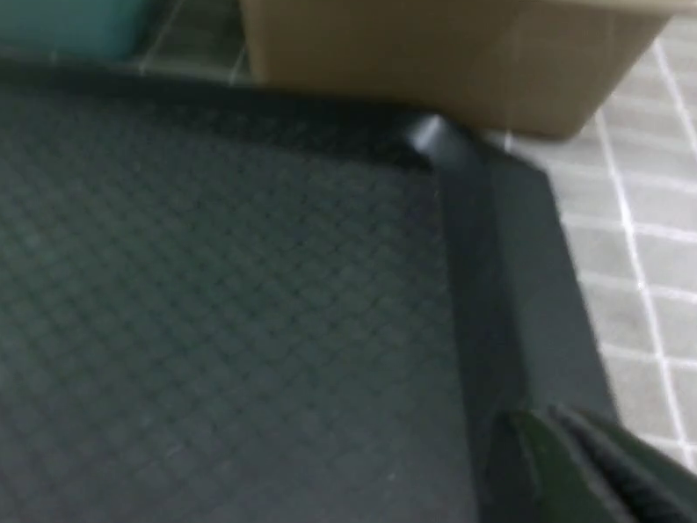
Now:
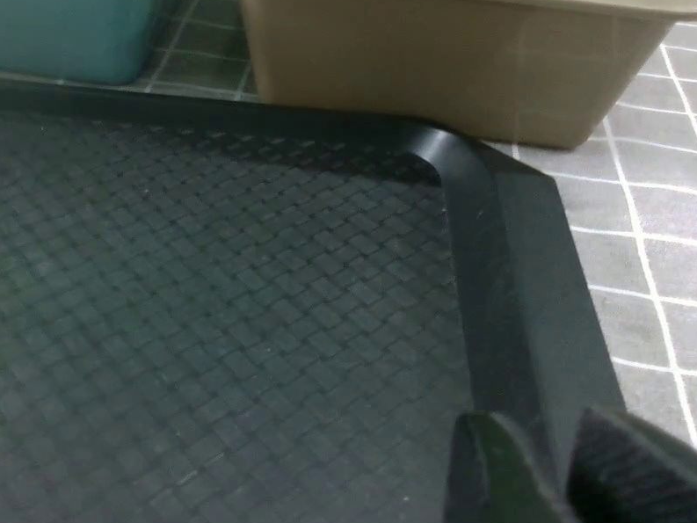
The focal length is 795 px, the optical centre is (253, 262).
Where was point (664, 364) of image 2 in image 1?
[651, 352]
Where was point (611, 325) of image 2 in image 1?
[599, 313]
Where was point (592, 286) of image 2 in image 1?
[582, 276]
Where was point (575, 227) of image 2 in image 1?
[566, 216]
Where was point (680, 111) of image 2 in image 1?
[673, 105]
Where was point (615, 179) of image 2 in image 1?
[607, 170]
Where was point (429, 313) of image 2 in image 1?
[418, 296]
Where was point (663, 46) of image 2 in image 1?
[658, 41]
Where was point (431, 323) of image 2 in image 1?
[420, 307]
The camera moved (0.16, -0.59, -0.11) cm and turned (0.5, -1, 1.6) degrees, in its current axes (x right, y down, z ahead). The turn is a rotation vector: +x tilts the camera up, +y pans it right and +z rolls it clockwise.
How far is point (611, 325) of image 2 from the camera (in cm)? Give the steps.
Same point in image 1: (599, 313)
Lens distortion: small
With the camera's turn undone = (599, 313) rotated by (-0.5, 1, -1.6) degrees = (617, 310)
Disparity in y = 310 - 325 = -15 px
Pixels from centre = 310 - 262 = 48 px
Depth = (focal length * move down - pixels from centre * move ahead) / disparity = (795 * (-0.59) - 48 * (-0.11)) / (-15) = (-469.05 - (-5.28)) / (-15) = -463.77 / (-15) = 30.9 cm
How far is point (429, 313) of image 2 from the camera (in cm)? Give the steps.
Same point in image 1: (418, 296)
Lens distortion: small
With the camera's turn undone = (418, 296) rotated by (-0.5, 1, -1.6) degrees = (434, 298)
Disparity in y = 298 - 313 = -15 px
Pixels from centre = 298 - 262 = 36 px
Depth = (focal length * move down - pixels from centre * move ahead) / disparity = (795 * (-0.59) - 36 * (-0.11)) / (-15) = (-469.05 - (-3.96)) / (-15) = -465.09 / (-15) = 31.0 cm
